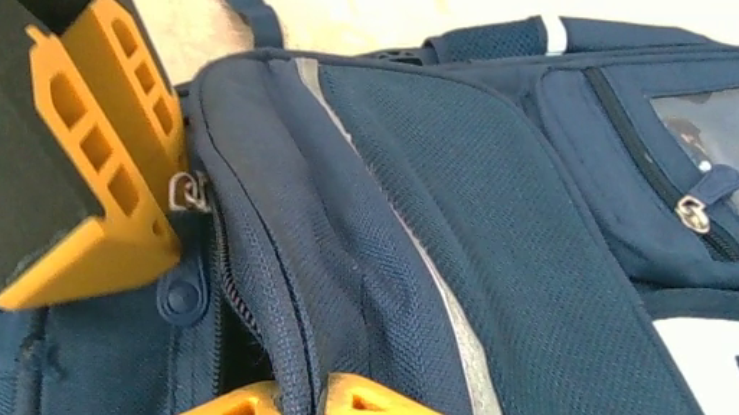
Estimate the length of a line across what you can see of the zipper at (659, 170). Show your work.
Real span ≈ 10.5 cm
Endpoints: (585, 77), (732, 262)
Span in the image = √((732 - 585)² + (262 - 77)²) = 236 px
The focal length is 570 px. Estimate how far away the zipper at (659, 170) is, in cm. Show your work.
Distance = focal length × real span / span in the image = 570 × 10.5 / 236 = 25.4 cm
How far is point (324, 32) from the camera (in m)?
0.384
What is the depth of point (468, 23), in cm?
38.8
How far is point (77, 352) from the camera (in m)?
0.142
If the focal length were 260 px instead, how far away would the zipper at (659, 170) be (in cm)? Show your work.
Distance = focal length × real span / span in the image = 260 × 10.5 / 236 = 11.6 cm
